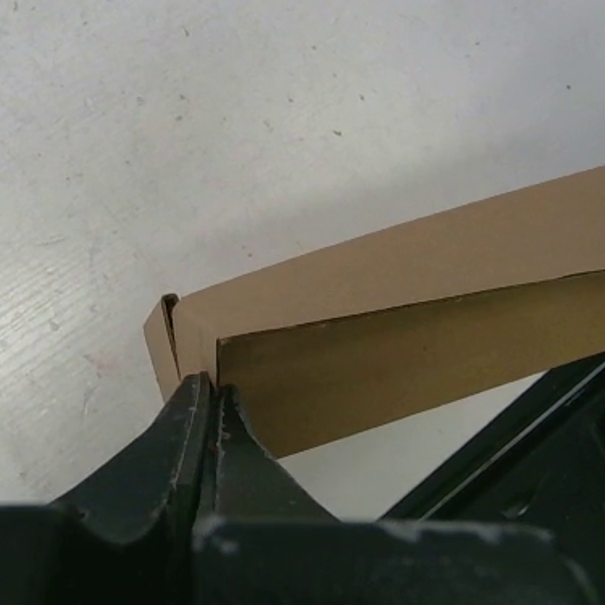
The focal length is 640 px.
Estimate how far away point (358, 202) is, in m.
0.283
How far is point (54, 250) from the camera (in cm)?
25.7
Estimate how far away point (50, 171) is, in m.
0.260
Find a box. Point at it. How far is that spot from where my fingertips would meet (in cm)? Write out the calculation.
Where the fingertips would meet: at (210, 396), depth ~ 14.9 cm
Box: at (344, 339), depth ~ 17.8 cm
Ahead = object depth - fingertip depth = 17.8 - 14.9 = 2.9 cm
Right of the fingertips ~ 3.6 cm
Down from the fingertips ~ -1.3 cm
Straight-line distance = sqrt(ahead**2 + right**2 + down**2) = sqrt(2.9**2 + 3.6**2 + (-1.3)**2) = 4.8 cm
